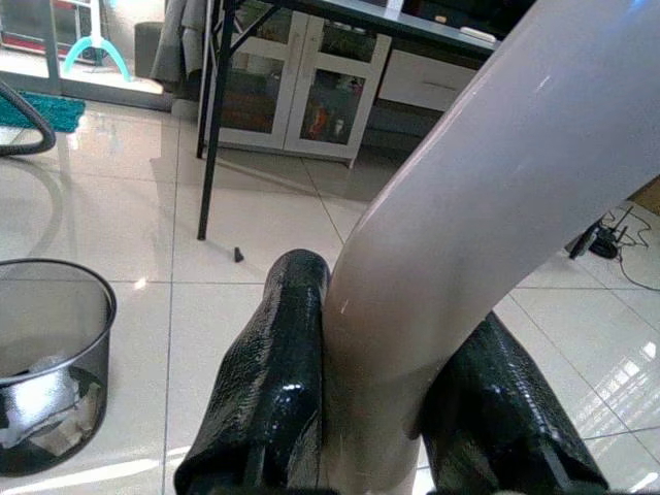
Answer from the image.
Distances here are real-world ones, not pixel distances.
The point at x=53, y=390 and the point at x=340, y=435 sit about 63 centimetres from each other.
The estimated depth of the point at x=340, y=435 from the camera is 7 centimetres.
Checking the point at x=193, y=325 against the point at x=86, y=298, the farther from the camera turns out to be the point at x=193, y=325.
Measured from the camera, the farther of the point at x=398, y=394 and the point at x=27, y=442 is the point at x=27, y=442.
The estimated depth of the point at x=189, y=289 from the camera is 102 centimetres.
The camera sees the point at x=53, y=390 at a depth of 56 centimetres.
